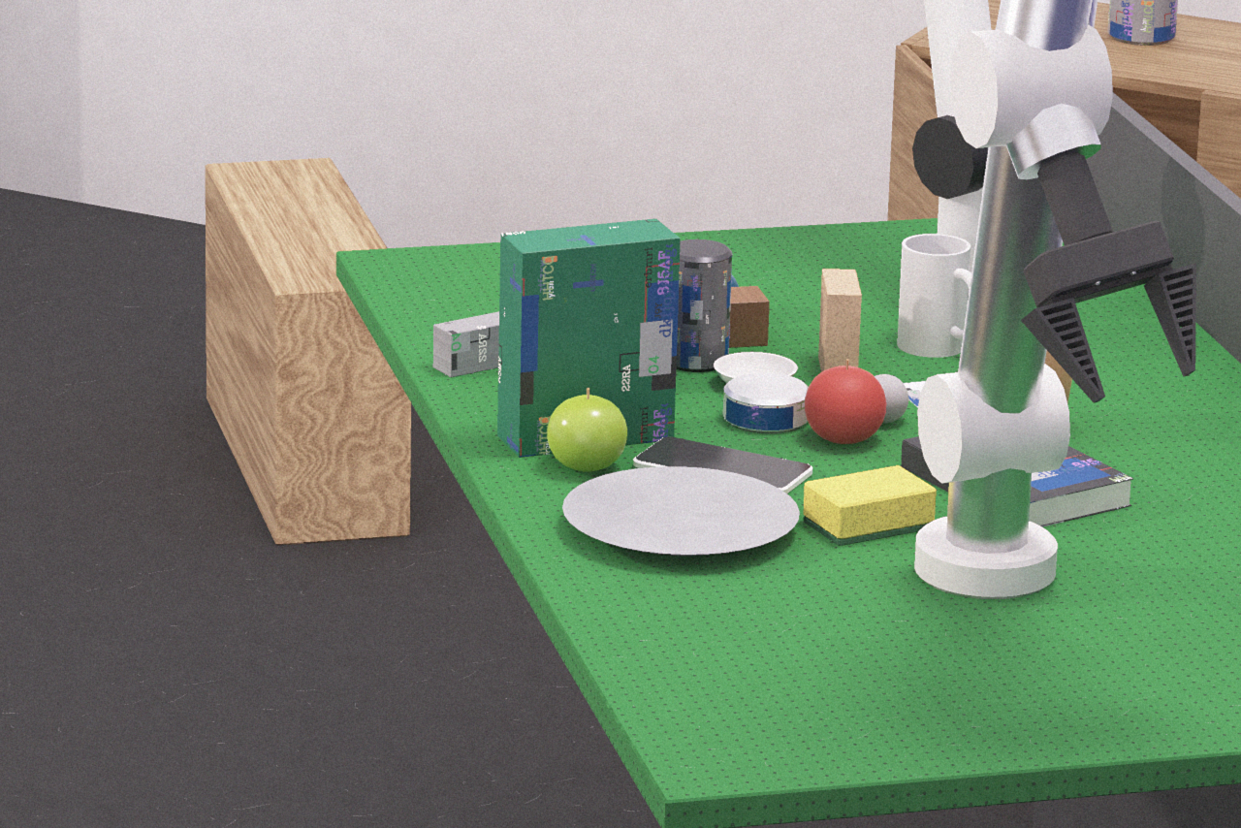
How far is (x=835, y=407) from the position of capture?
4.45 metres

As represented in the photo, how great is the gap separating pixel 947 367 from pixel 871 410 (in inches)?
10.46

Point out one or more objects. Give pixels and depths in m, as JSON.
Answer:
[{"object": "box", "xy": [588, 328], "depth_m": 4.412}, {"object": "bowl", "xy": [752, 365], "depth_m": 4.664}]

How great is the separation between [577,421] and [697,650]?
1.378 feet

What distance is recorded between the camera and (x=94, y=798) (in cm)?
580.2

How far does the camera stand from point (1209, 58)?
232.76 inches

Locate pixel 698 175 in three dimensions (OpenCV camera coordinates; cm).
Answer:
(12.6, -38.5, 750.2)

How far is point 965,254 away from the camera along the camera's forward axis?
4.71 m

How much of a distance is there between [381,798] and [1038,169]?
216.4 centimetres

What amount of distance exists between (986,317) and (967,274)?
0.64m

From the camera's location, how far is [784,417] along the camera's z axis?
450.4cm

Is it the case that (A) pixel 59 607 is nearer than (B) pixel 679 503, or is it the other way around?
(B) pixel 679 503

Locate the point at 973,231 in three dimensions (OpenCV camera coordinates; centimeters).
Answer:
(36.5, -18.9, 478.2)

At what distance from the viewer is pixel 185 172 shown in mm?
7932

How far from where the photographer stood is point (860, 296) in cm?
461.3

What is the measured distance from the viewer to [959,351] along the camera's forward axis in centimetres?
474.1

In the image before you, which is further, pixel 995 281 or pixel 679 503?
pixel 679 503

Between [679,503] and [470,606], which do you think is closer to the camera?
[679,503]
